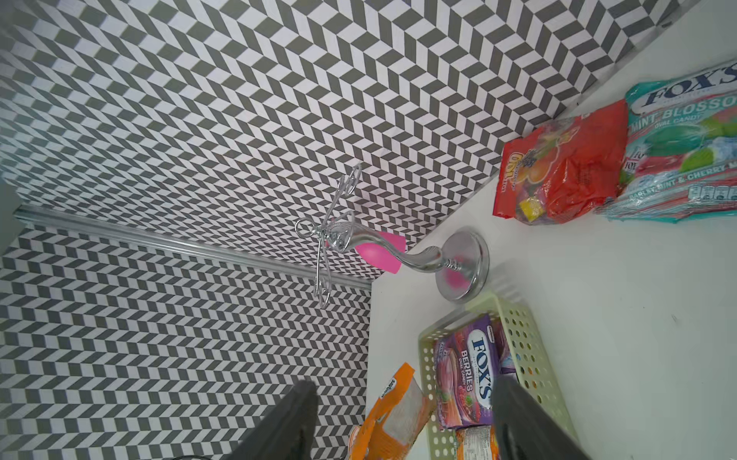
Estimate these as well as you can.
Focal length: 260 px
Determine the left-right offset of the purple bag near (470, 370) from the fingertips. right by 124 mm
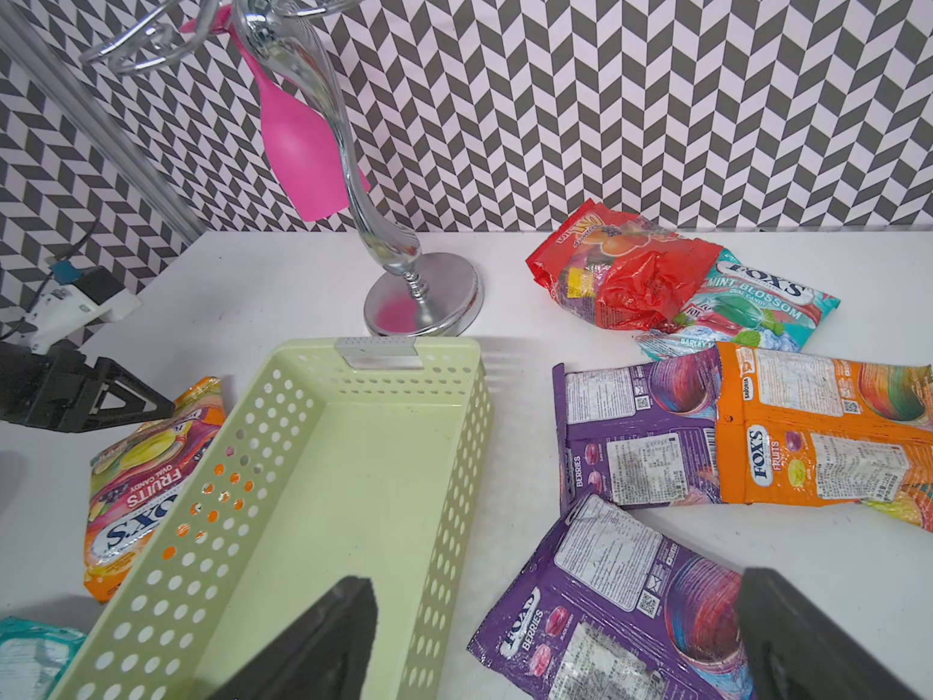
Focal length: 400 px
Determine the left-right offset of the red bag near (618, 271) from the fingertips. right by 90 mm
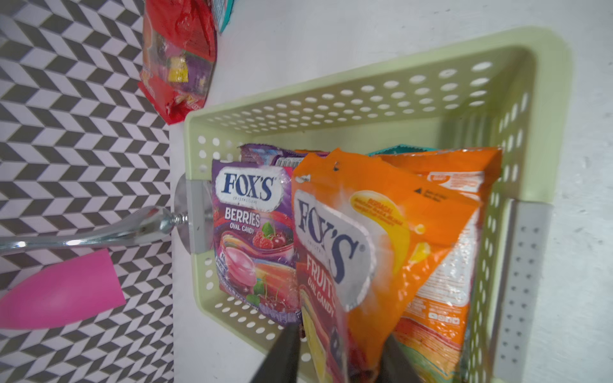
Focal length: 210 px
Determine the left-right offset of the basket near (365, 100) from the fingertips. right by 29 mm
